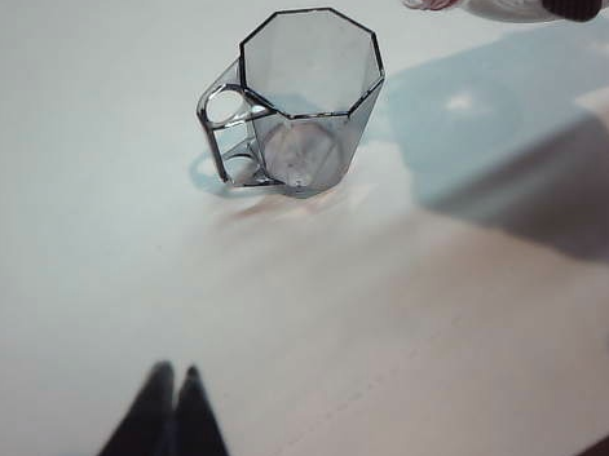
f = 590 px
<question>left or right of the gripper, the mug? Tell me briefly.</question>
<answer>Right.</answer>
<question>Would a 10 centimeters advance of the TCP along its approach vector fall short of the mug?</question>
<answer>Yep</answer>
